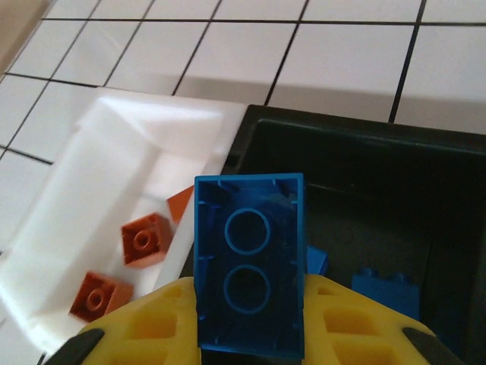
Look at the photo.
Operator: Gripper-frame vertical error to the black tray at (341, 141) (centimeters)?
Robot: up 2.7 centimetres
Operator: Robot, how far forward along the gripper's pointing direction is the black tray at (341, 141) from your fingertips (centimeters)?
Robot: 7.0 centimetres
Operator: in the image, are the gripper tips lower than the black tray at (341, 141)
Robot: yes
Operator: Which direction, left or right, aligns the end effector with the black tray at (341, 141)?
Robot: right
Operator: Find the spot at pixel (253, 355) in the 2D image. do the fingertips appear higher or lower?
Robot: higher
